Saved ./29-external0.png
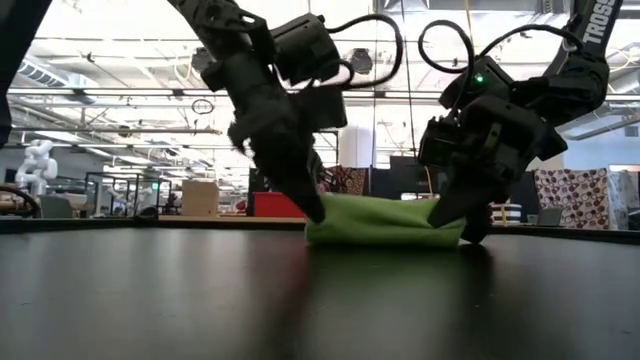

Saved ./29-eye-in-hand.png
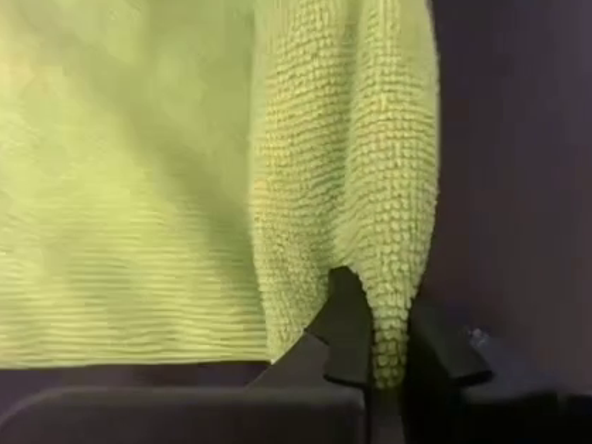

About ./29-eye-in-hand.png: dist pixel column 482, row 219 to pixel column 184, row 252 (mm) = 85
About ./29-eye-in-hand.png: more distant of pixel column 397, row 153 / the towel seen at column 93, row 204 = towel seen at column 93, row 204
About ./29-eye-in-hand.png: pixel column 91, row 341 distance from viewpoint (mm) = 128
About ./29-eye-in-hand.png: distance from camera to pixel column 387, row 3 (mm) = 90
